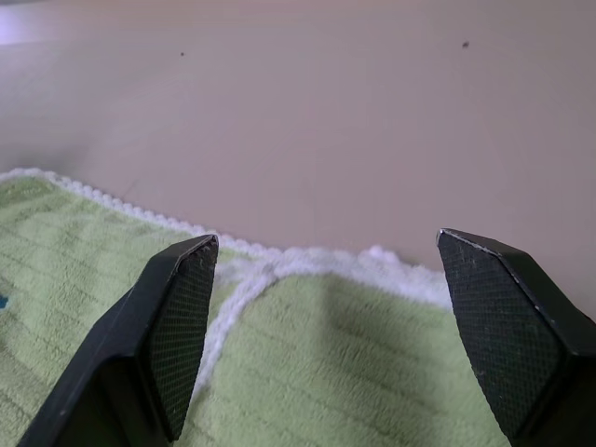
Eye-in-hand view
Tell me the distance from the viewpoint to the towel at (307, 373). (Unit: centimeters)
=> The camera is 11.8 cm from the towel at (307, 373).
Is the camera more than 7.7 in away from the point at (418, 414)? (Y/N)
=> N.
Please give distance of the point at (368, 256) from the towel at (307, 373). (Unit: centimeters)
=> Close to 4.9 cm.
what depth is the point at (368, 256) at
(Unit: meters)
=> Depth: 0.141 m.
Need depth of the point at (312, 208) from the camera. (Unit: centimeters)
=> Maybe 17.1 cm.
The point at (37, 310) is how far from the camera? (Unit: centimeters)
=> The depth is 15.6 cm.
